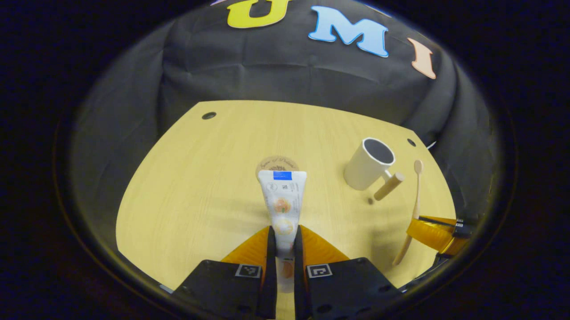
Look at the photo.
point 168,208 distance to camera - 21.9 cm.
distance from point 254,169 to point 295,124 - 25.2 cm.
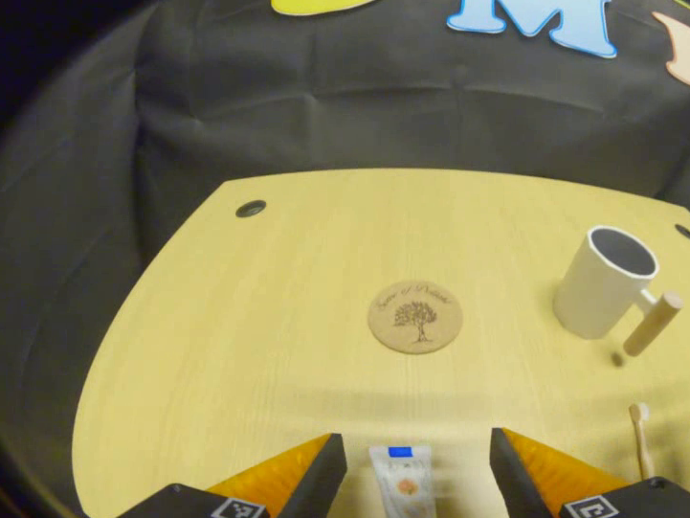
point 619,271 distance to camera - 17.9 cm.
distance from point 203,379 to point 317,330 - 14.1 cm.
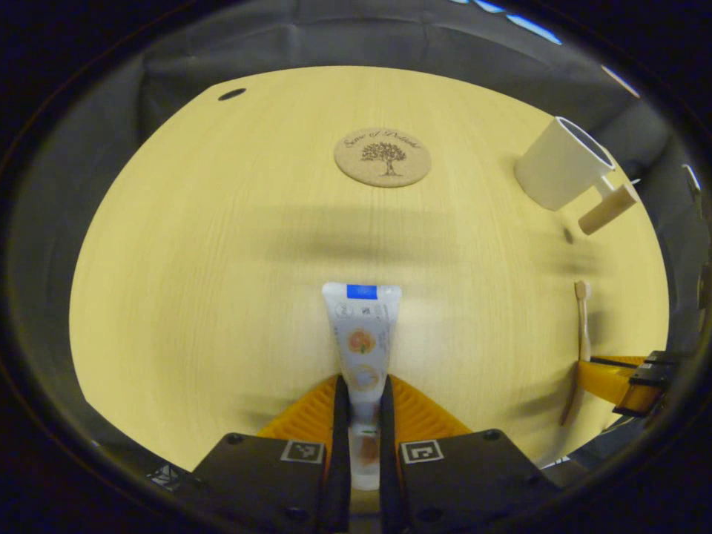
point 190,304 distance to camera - 16.1 cm.
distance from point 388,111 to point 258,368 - 36.6 cm.
